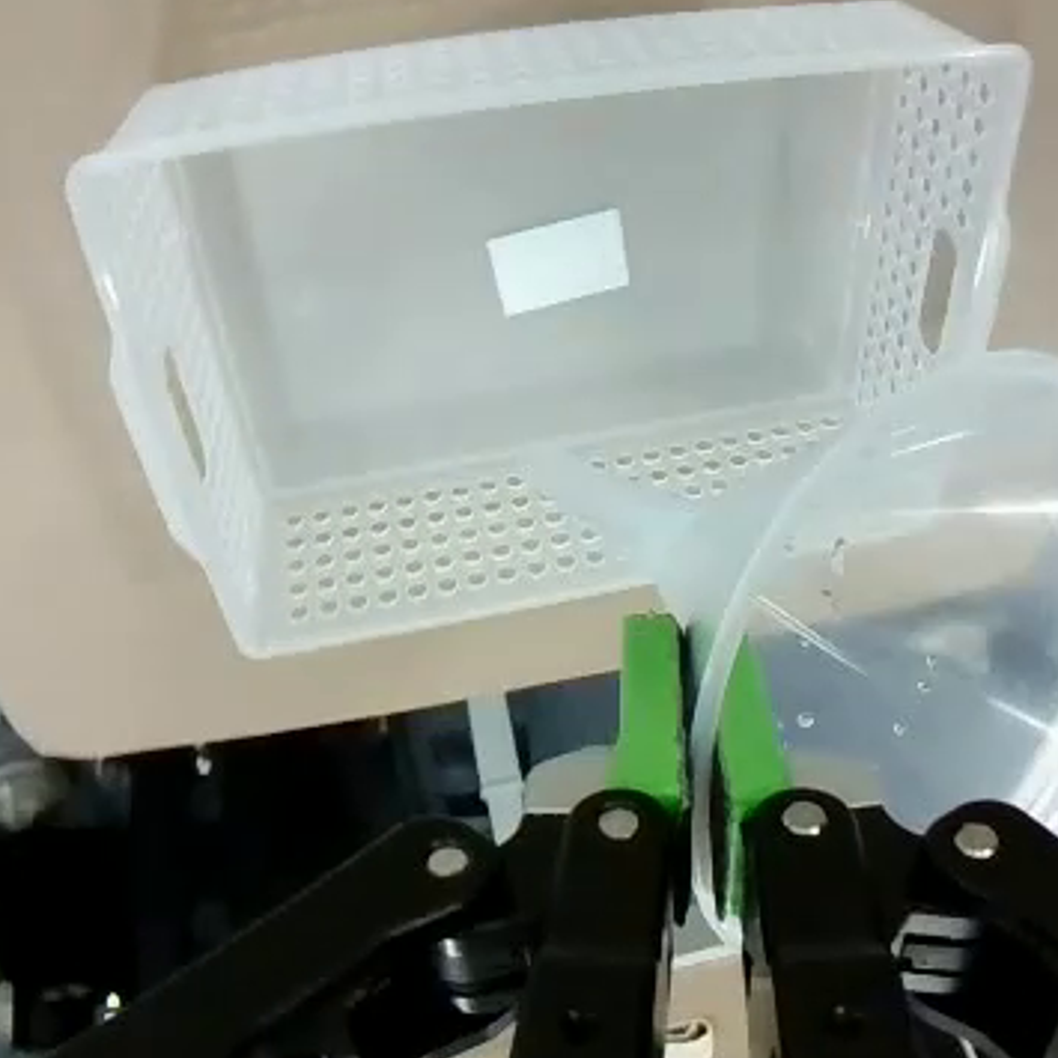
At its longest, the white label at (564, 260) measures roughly 2.0 inches.
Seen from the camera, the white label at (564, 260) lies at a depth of 16.0 inches.
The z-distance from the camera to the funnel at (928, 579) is 7.0 inches.
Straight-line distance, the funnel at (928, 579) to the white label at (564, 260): 10.1 inches.
